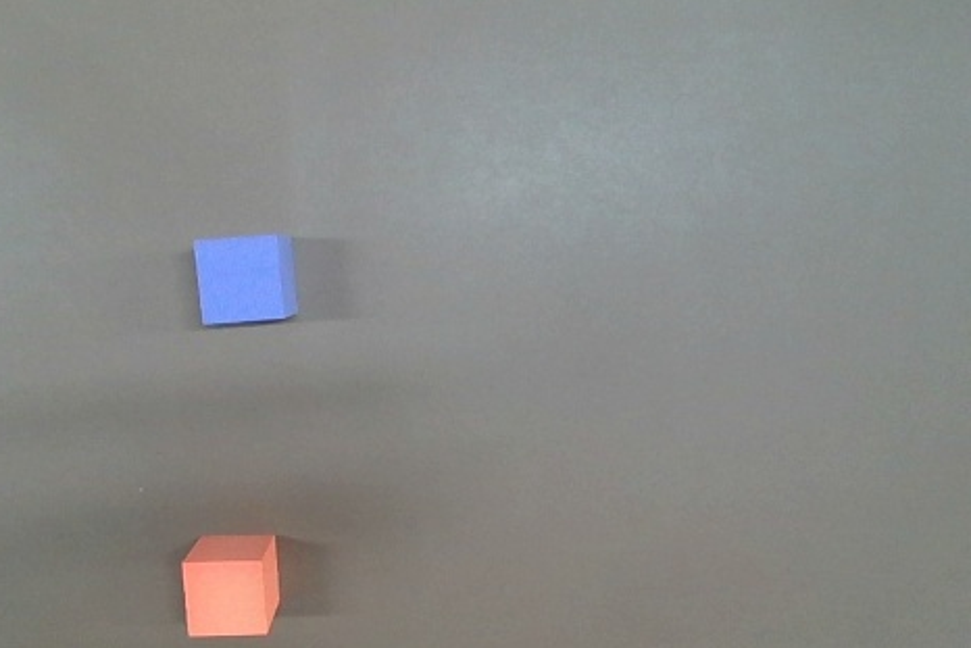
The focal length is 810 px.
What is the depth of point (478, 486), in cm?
65.2
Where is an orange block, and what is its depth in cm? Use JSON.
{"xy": [232, 588], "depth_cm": 61.2}
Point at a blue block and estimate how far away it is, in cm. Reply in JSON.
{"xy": [246, 271], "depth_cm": 57.0}
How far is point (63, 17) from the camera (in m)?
0.598
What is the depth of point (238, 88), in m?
0.603
